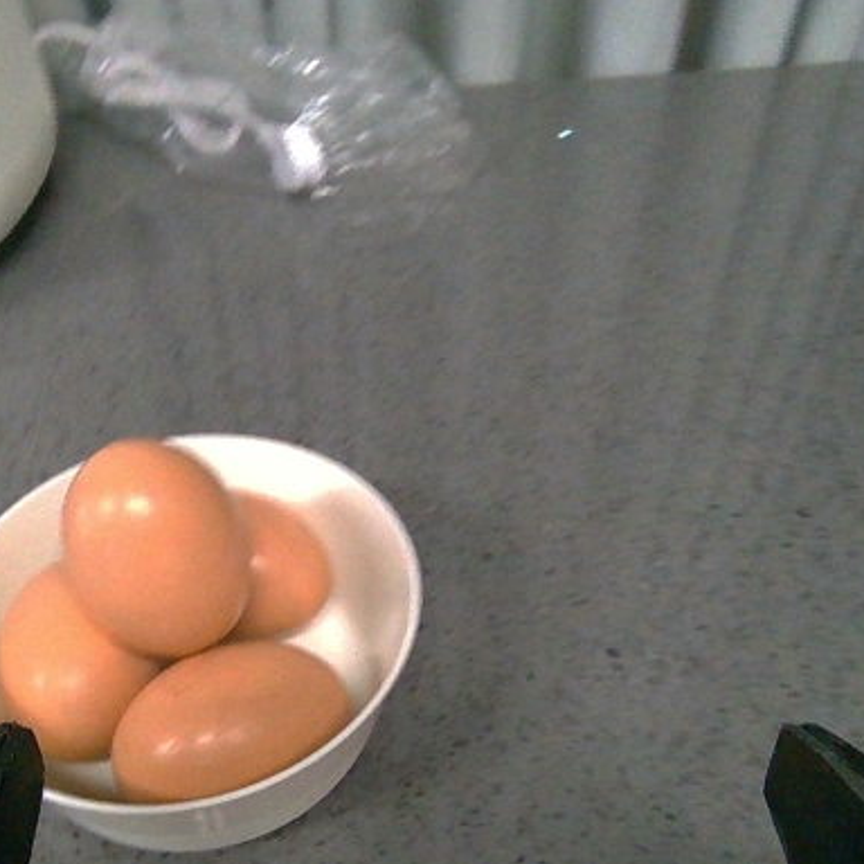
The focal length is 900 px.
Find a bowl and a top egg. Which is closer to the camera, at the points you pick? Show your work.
Bowl: at (363, 633), depth ≈ 24.1 cm
Top egg: at (154, 527), depth ≈ 18.9 cm
Comparison: 18.9 < 24.1
Closer to the camera: top egg
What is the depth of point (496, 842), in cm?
21.6
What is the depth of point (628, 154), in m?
0.488
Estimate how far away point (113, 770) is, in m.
0.201
